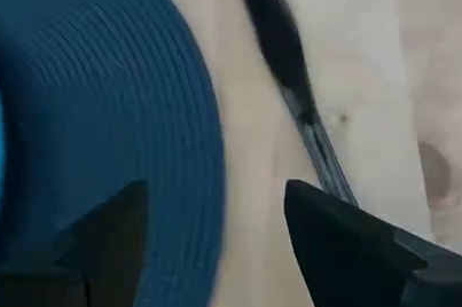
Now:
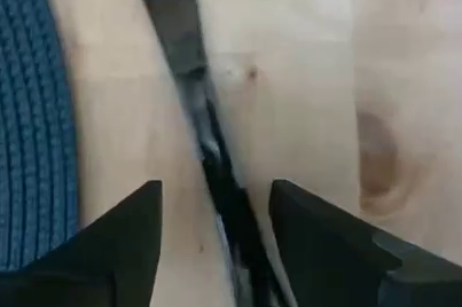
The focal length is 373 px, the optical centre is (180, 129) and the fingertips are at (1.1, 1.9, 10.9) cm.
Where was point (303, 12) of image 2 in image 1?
[375, 81]
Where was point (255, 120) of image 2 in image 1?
[347, 147]
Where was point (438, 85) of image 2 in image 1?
out of view
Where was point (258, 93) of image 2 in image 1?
[348, 130]
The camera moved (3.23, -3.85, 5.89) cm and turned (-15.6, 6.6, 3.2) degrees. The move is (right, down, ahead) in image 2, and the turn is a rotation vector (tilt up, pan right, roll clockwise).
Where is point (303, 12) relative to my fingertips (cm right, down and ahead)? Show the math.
In image 1: (375, 81)
Lens distortion: small
Corrected for the turn = (375, 81) rotated by (15.6, -6.6, -3.2) degrees = (330, -33)
Shift in y = -33 - 12 = -45 px
Pixels from centre = -33 - 129 = -162 px
Depth = (focal length * move down - pixels from centre * move ahead) / shift = (373 * (-3.85) - (-162) * 5.89) / (-45) = (-1436.05 - (-954.18)) / (-45) = -481.87 / (-45) = 10.7 cm
Right of the camera = (x - centre x) * depth / focal length = (303 - 180) * 10.7 / 373 = 3.5 cm
Down from the camera = (y - centre y) * depth / focal length = (12 - 129) * 10.7 / 373 = -3.4 cm
From the fingertips = (right, down, depth) - fingertips = (3.5, -3.4, 10.7) - (1.1, 1.9, 10.9) = (2.4, -5.3, -0.2) cm
Would closing now pinch that exact spot? no
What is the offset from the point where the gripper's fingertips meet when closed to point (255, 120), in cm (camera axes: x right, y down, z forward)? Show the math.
In image 1: (347, 147)
Lens distortion: small
Corrected for the turn = (347, 147) rotated by (15.6, -6.6, -3.2) degrees = (299, 37)
Shift in y = 37 - 120 = -83 px
Pixels from centre = 37 - 129 = -92 px
Depth = (focal length * move down - pixels from centre * move ahead) / shift = (373 * (-3.85) - (-92) * 5.89) / (-83) = (-1436.05 - (-541.88)) / (-83) = -894.17 / (-83) = 10.8 cm
Right of the camera = (x - centre x) * depth / focal length = (255 - 180) * 10.8 / 373 = 2.2 cm
Down from the camera = (y - centre y) * depth / focal length = (120 - 129) * 10.8 / 373 = -0.3 cm
From the fingertips = (right, down, depth) - fingertips = (2.2, -0.3, 10.8) - (1.1, 1.9, 10.9) = (1.1, -2.2, -0.1) cm
Would closing now pinch that exact spot? no
